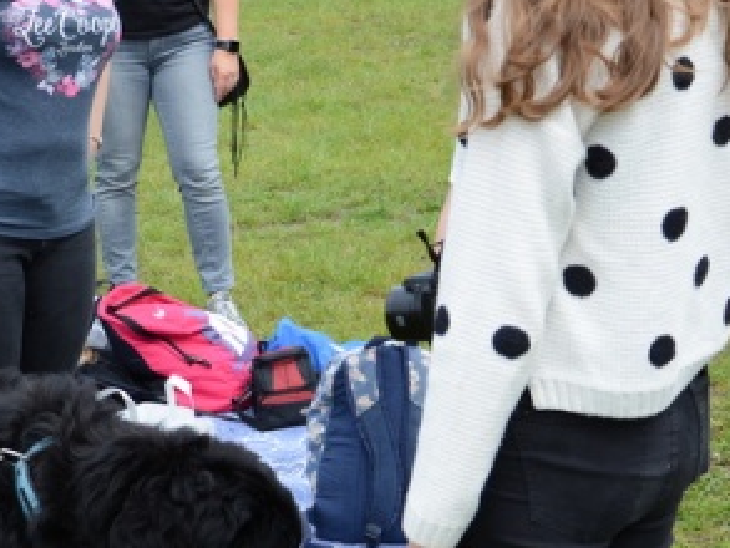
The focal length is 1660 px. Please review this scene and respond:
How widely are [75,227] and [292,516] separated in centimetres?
123

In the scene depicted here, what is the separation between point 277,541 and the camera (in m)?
3.20

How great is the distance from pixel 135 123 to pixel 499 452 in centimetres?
437

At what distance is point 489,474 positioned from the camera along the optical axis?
7.26ft

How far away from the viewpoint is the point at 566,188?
6.85 ft

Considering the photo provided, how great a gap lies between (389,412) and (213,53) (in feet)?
6.73

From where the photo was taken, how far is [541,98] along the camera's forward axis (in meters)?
2.03

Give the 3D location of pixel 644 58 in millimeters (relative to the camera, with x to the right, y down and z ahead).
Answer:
(327, -256, 2063)

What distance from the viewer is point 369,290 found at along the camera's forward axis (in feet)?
23.8

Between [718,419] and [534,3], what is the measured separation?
4.18m

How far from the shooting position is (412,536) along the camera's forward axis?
2.20 metres

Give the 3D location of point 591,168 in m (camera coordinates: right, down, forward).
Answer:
(0.28, -0.13, 2.16)

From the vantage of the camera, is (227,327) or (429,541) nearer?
(429,541)

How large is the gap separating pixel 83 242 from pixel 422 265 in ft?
11.8

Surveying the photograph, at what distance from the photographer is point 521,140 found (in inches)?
81.3

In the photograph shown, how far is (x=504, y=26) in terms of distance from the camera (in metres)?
2.07

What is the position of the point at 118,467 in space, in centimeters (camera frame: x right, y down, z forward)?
(-47, 37, 314)

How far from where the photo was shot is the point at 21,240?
156 inches

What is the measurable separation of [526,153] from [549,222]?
0.09 metres
